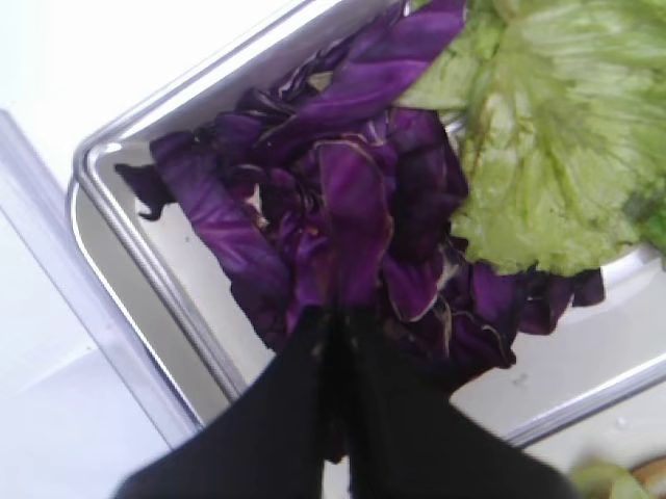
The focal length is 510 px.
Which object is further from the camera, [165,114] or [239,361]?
[239,361]

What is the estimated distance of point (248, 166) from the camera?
0.16 meters

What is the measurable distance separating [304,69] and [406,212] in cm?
5.4

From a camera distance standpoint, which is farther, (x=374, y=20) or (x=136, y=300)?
(x=136, y=300)

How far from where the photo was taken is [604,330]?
7.17 inches

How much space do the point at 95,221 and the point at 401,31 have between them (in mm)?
117

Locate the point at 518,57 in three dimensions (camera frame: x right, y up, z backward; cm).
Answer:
(5.4, 4.9, -15.0)

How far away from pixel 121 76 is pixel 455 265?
132 mm

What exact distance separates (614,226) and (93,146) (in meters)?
0.16

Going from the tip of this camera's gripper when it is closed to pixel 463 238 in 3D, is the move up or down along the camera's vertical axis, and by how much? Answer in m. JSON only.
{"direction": "up", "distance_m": 0.024}

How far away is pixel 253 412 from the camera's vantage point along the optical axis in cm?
7.4

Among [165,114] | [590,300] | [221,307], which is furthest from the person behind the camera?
[221,307]

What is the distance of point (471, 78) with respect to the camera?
15.7 centimetres

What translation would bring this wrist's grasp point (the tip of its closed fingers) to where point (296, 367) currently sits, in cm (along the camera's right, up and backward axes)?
(-0.8, 0.4, 3.3)

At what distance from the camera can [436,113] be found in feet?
0.53

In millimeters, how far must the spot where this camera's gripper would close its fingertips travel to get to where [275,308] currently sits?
50

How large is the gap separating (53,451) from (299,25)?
193 millimetres

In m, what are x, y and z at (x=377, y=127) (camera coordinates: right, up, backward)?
(0.013, 0.031, -0.158)

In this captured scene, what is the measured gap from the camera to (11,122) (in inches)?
7.26

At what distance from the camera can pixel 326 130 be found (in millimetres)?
157

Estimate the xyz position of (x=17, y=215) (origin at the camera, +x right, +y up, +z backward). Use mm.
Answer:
(-118, 4, -191)

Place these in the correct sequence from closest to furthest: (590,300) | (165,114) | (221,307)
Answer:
(165,114)
(590,300)
(221,307)

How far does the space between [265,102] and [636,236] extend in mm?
122

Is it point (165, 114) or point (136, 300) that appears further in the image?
point (136, 300)

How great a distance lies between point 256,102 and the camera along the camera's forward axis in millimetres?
154

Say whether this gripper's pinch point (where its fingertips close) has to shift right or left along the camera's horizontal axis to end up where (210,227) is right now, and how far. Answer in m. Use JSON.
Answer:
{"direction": "left", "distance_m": 0.040}

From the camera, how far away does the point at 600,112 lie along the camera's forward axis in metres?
0.16
